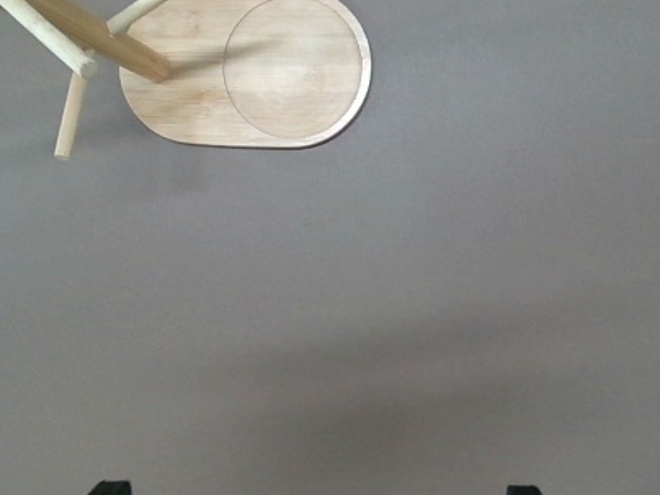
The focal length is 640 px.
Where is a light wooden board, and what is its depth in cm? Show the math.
Pixel: (270, 61)
Edge pixels: (172, 66), (370, 66)
Size in the image = 370 - 172 = 198 px
True size ~ 17.1 cm
Distance = focal length * true size / size in the image = 640 * 17.1 / 198 = 55.3 cm
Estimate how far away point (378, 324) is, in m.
0.568
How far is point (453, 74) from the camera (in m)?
0.541
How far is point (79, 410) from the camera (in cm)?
59.1
